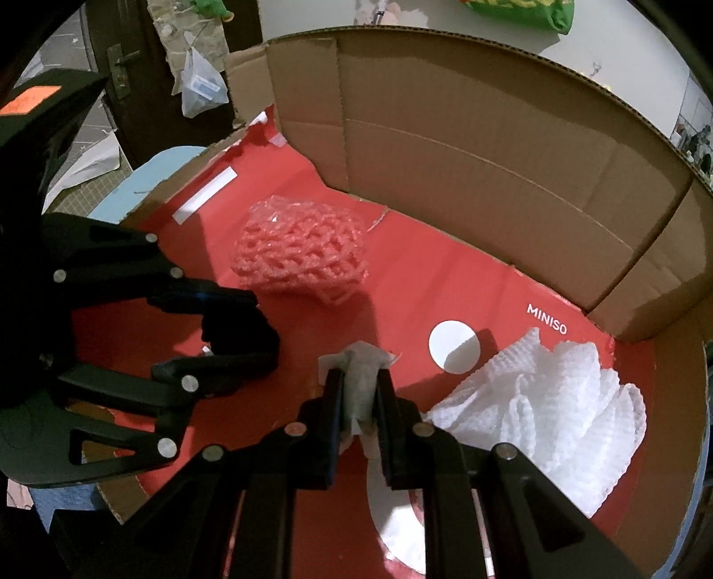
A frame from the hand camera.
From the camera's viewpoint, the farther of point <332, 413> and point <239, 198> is point <239, 198>.
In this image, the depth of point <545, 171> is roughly 4.2 inches.
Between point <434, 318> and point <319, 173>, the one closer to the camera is point <434, 318>.
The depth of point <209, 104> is 29.2 inches.
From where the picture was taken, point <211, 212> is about 6.7 inches away.
